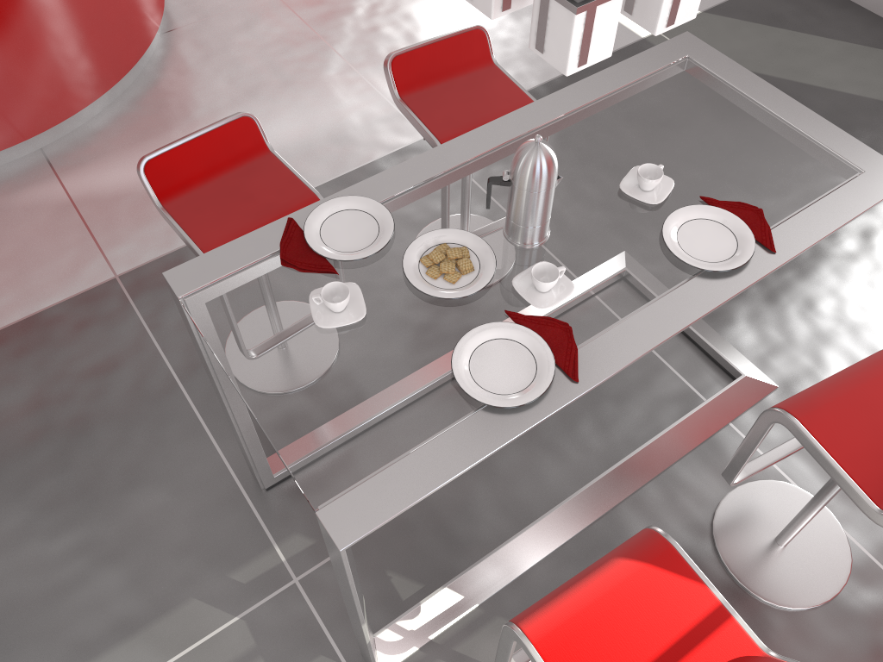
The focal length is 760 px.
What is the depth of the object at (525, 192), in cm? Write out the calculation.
Endpoints: (537, 135), (517, 246)
Actual size ≈ 25.4 cm
Apparent size = √((537 - 517)² + (246 - 135)²) = 113 px
Distance = focal length · actual size / apparent size = 760 · 25.4 / 113 = 170.8 cm
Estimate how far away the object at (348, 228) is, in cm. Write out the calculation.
Endpoints: (303, 228), (394, 228)
Actual size ≈ 21.7 cm
Apparent size = 394 - 303 = 91 px
Distance = focal length · actual size / apparent size = 760 · 21.7 / 91 = 181.2 cm
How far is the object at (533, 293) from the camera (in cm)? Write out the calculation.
Endpoints: (518, 293), (564, 267)
Actual size ≈ 12.0 cm
Apparent size = √((564 - 518)² + (293 - 267)²) = 53 px
Distance = focal length · actual size / apparent size = 760 · 12.0 / 53 = 172.1 cm
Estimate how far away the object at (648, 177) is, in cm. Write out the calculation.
Endpoints: (649, 163), (649, 191)
Actual size ≈ 7.0 cm
Apparent size = 191 - 163 = 28 px
Distance = focal length · actual size / apparent size = 760 · 7.0 / 28 = 190.0 cm
